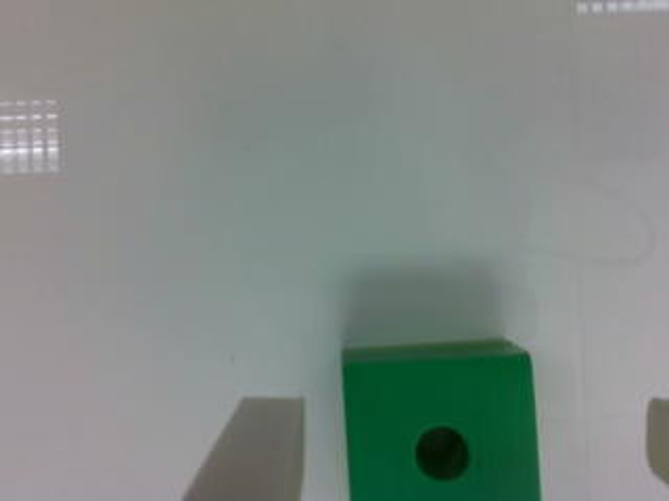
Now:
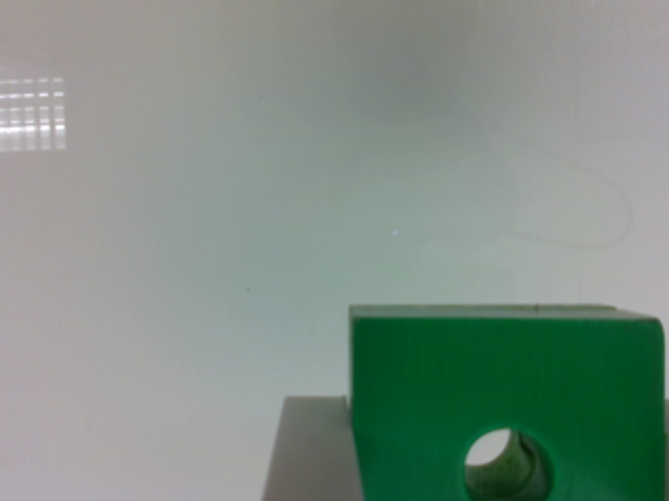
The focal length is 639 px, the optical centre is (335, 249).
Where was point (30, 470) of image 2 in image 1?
out of view
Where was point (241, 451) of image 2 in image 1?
out of view
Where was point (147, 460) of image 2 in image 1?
out of view
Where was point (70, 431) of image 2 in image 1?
out of view
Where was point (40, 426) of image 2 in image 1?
out of view
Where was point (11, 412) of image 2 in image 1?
out of view
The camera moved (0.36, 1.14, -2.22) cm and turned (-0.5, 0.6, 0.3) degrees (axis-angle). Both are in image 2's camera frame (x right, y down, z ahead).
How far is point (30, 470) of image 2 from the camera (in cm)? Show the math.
Match in image 1: out of view, so can't triangulate
Estimated depth ≈ 26.3 cm
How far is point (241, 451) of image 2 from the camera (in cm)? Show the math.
Match in image 1: out of view, so can't triangulate
Estimated depth ≈ 26.2 cm
